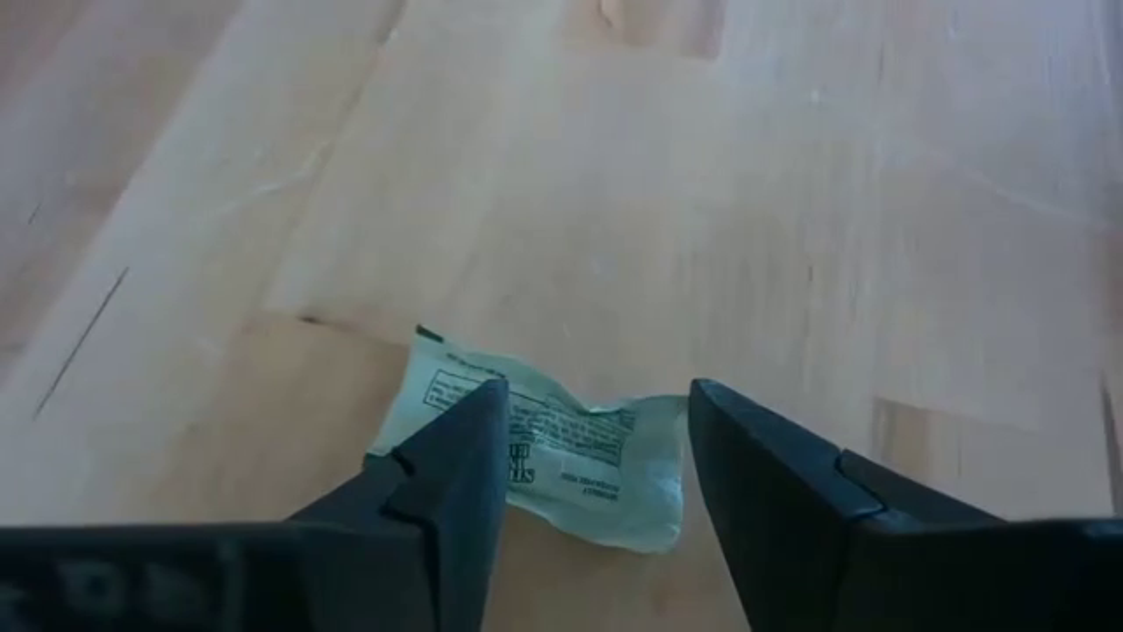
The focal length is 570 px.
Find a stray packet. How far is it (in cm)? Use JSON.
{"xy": [593, 474], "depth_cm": 10.2}
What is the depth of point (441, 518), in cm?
6.0
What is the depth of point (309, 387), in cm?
11.7
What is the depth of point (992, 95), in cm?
14.0
